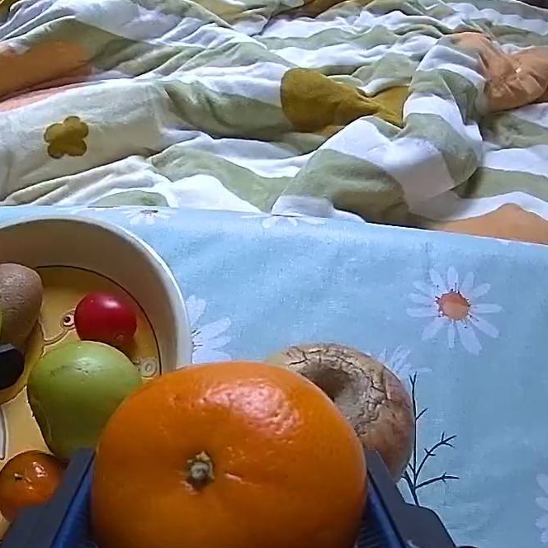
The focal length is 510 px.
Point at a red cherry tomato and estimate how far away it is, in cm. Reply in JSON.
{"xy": [105, 318], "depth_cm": 24.4}
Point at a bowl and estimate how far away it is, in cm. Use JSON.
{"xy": [77, 256], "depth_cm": 28.5}
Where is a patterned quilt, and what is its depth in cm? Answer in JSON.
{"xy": [247, 80], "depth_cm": 62.8}
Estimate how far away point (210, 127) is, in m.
0.642
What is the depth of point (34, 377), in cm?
20.5
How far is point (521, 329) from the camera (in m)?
0.243
